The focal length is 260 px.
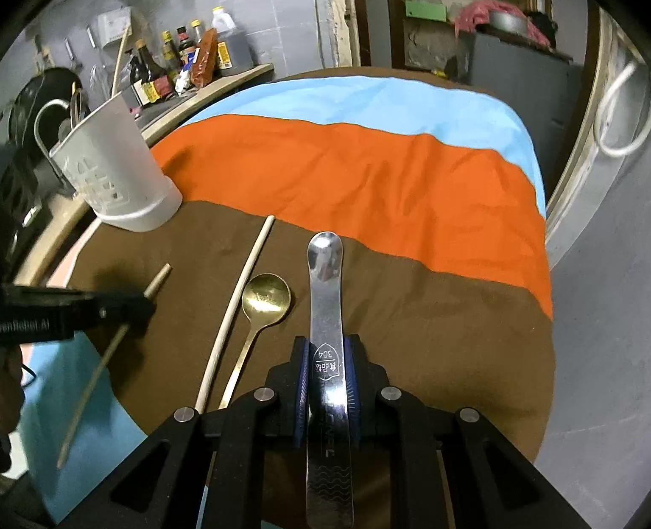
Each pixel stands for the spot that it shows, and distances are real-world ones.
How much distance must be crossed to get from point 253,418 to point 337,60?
78.7 centimetres

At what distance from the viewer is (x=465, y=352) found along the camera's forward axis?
0.113 metres

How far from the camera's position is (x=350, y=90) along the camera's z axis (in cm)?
30.3

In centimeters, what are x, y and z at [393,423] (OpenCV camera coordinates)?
(2.1, 4.8, 6.7)

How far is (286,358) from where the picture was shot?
0.122 meters

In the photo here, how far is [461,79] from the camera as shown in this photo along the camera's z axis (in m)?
0.885

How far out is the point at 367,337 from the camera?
12.5cm

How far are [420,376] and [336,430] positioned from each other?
0.153 ft

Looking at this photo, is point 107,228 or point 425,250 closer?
point 425,250

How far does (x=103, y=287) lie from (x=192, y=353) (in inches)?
5.32

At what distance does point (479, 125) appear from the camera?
0.232 m

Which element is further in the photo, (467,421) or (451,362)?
(451,362)

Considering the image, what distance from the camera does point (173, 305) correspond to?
5.84 inches

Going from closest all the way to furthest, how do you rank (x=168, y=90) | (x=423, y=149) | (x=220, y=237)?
(x=220, y=237)
(x=423, y=149)
(x=168, y=90)

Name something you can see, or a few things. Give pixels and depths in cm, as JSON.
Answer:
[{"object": "steel spoon-shaped utensil", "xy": [325, 285], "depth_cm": 14.2}, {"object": "gold spoon", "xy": [264, 294], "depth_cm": 14.1}]

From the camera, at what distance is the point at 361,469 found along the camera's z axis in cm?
8.8

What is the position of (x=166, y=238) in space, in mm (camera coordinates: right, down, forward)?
(-136, -24, 194)

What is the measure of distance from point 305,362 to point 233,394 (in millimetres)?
50
